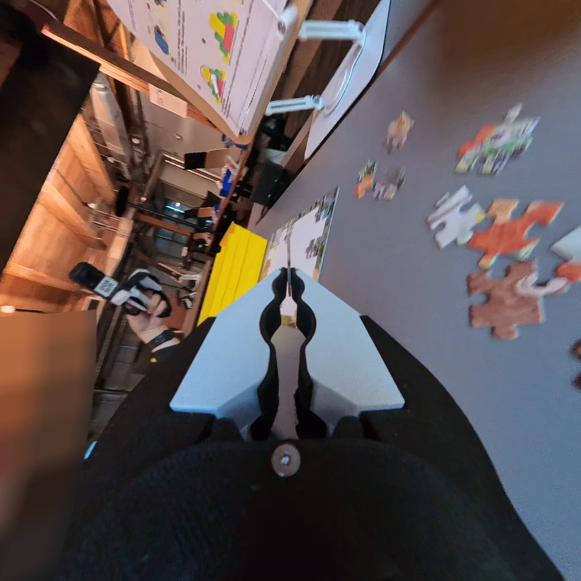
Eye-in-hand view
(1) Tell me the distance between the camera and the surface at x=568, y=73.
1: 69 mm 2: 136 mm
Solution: 2
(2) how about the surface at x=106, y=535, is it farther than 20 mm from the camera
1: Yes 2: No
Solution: 1
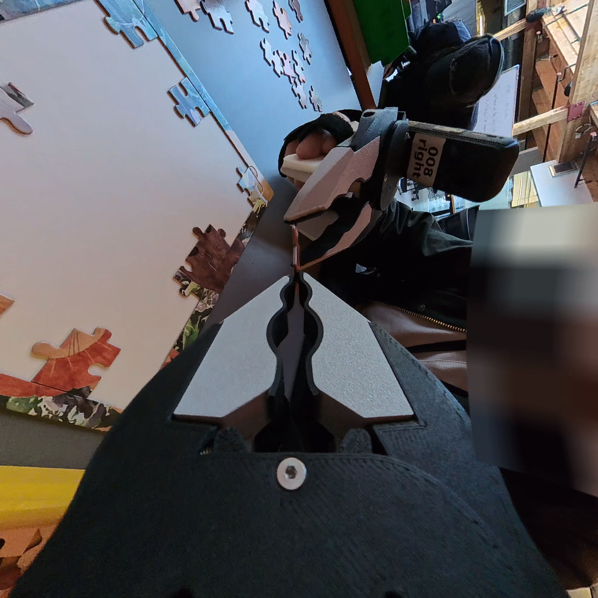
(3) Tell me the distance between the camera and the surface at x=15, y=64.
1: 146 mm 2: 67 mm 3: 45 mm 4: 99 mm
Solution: 1
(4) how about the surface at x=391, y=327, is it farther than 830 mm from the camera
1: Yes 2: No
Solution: 2
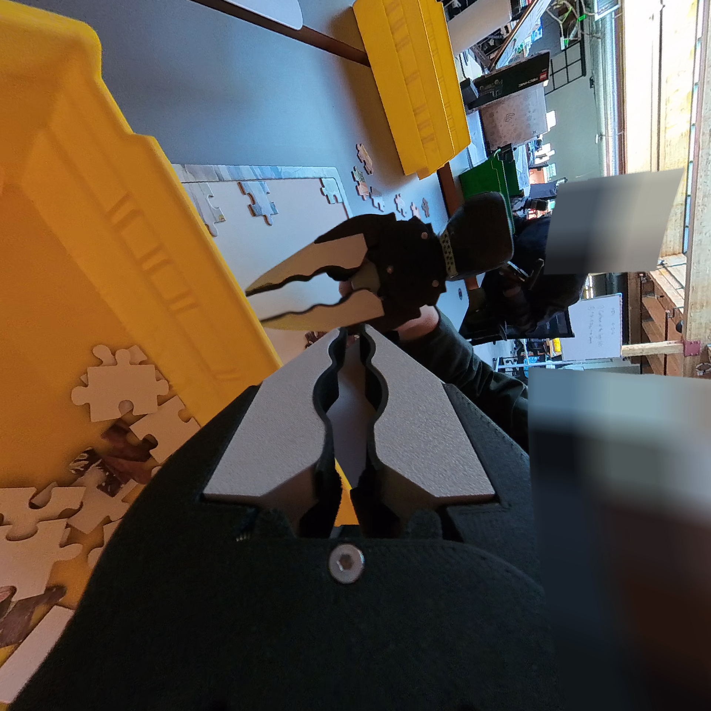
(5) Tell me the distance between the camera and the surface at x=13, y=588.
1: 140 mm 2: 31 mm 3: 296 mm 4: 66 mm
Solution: 1
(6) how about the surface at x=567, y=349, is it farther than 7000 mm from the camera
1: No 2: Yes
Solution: 1
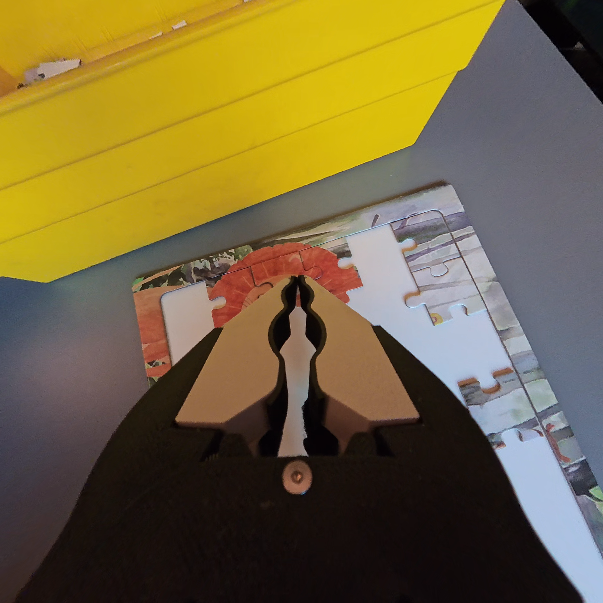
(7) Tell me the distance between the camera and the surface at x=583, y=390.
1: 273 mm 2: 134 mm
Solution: 2
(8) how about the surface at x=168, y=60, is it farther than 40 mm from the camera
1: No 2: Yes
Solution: 2
